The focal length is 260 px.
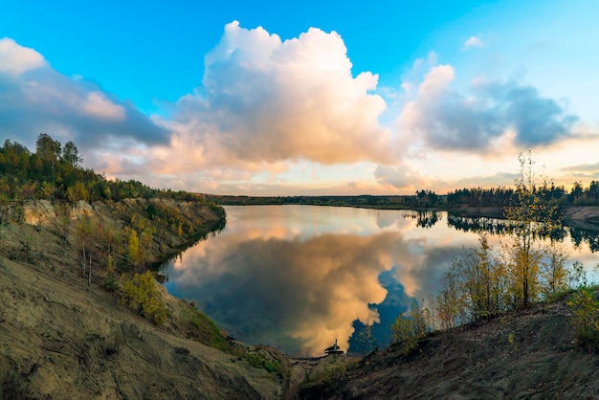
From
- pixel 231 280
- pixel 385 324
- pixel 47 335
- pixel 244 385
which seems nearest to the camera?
pixel 47 335

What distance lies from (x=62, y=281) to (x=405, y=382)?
3550cm

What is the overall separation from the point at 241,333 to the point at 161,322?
45.8ft

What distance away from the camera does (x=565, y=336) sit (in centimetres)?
1426

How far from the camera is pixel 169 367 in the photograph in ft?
75.9

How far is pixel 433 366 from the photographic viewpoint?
1867 cm

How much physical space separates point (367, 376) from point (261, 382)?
11131 mm

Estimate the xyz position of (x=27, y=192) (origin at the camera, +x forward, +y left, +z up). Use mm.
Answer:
(67750, 69628, 1836)

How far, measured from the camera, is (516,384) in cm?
1219

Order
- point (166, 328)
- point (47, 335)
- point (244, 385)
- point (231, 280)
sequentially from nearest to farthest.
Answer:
point (47, 335)
point (244, 385)
point (166, 328)
point (231, 280)

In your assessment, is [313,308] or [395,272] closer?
[313,308]

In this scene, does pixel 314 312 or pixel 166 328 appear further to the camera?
pixel 314 312

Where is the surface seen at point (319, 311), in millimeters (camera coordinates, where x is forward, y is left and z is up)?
(47219, -3497, -19872)

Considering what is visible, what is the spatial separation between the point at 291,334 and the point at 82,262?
114 feet

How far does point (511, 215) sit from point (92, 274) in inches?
2039

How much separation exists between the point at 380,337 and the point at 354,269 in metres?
30.8

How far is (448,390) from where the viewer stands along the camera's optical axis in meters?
14.4

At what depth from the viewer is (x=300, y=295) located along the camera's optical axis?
5422 cm

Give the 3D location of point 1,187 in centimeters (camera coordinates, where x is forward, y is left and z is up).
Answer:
(6662, 7497, 325)

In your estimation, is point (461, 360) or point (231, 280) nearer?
point (461, 360)

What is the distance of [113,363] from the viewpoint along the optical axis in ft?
65.1

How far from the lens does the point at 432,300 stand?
47188 mm

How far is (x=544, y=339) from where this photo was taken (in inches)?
591
